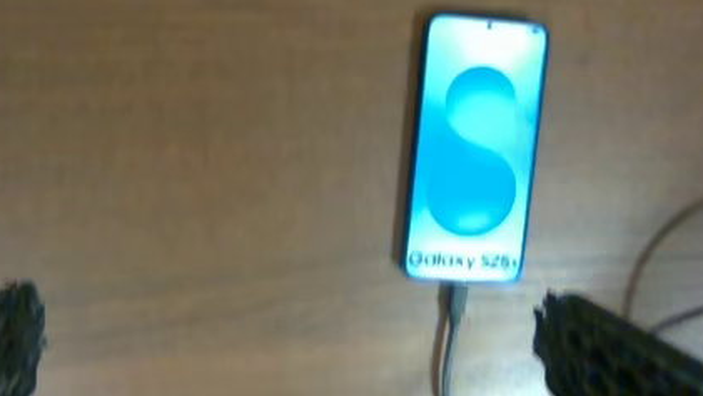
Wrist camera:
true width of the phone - 0.08 m
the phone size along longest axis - 0.16 m
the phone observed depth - 0.32 m
